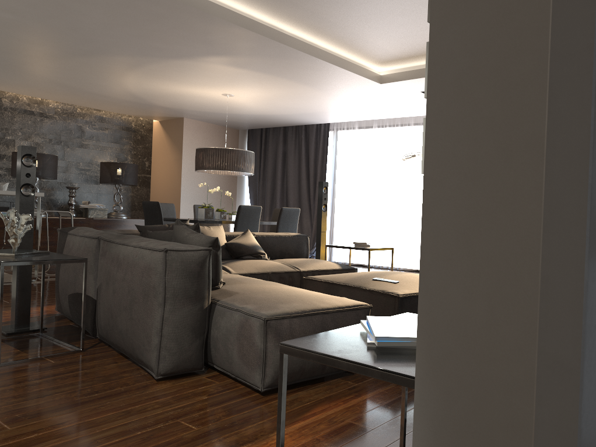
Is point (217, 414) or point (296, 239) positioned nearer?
point (217, 414)

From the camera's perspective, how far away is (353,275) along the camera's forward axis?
395 centimetres

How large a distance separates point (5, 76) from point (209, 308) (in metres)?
5.84

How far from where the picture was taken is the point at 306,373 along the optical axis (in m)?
2.62

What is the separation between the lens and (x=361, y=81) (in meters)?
6.07

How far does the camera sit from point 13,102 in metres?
8.28

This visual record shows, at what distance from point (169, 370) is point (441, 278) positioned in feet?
7.40

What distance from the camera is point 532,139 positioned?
62 cm

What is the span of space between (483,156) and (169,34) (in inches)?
187

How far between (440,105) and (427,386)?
0.42 m

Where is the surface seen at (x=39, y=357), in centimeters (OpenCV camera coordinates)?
(-144, 75, 307)

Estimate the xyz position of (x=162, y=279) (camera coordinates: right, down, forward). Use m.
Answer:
(-0.68, 0.28, 2.70)

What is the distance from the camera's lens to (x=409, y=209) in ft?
27.8

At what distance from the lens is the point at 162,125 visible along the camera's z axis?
31.9ft

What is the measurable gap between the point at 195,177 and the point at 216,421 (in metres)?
7.66

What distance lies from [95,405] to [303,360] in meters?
0.94

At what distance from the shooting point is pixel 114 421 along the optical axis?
221 cm

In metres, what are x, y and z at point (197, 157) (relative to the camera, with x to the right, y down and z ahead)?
(-1.34, -0.89, 7.10)

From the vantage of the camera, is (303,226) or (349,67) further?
(303,226)

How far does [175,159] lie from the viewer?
9424 mm

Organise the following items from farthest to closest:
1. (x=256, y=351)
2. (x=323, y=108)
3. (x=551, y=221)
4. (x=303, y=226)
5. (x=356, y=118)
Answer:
(x=303, y=226), (x=356, y=118), (x=323, y=108), (x=256, y=351), (x=551, y=221)

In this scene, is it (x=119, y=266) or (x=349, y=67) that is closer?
(x=119, y=266)

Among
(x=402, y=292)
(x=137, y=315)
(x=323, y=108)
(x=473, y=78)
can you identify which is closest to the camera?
(x=473, y=78)
